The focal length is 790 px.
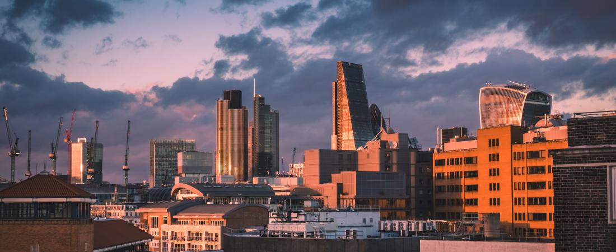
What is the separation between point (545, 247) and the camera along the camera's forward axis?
7350 centimetres

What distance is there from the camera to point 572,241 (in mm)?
46844

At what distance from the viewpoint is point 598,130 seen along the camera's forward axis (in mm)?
46906

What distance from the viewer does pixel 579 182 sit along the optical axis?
4703 centimetres

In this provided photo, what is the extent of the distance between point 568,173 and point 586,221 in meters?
3.01

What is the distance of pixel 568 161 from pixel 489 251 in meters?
31.7

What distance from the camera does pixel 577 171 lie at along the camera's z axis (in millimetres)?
47219

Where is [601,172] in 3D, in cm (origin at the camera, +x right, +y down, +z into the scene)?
(1731, 272, 4653)

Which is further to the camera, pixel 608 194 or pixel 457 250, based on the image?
pixel 457 250

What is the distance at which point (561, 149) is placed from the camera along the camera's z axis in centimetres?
4794

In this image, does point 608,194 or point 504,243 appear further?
point 504,243

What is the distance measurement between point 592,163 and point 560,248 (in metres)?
5.38

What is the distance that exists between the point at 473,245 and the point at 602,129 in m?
33.8

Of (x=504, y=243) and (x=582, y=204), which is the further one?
(x=504, y=243)

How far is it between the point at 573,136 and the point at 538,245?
2910 centimetres

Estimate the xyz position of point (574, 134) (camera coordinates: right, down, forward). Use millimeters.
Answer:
(16095, 490, 47625)

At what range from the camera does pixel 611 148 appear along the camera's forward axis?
46.2m

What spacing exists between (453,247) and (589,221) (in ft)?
110

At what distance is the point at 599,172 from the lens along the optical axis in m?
46.6

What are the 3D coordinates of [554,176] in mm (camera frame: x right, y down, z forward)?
(14986, 3079, 47969)

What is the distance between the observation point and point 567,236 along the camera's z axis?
47.1 meters
